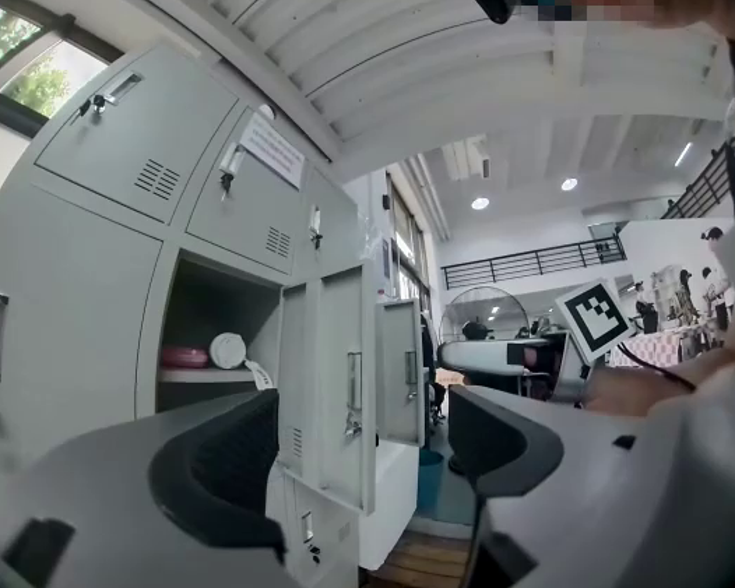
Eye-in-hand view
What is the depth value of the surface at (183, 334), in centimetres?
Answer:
48.3 centimetres
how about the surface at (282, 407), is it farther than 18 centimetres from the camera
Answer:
yes
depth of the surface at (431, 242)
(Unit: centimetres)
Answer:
619.8 centimetres
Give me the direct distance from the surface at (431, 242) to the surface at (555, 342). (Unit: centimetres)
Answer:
650.1 centimetres
